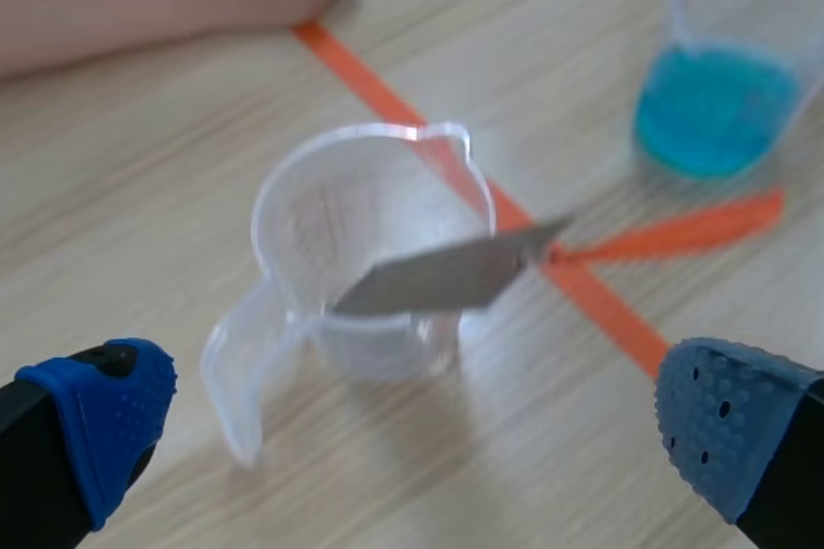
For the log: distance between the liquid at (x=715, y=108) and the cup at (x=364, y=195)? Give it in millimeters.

178

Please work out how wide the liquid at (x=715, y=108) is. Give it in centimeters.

7.1

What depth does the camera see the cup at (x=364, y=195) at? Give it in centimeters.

27.3

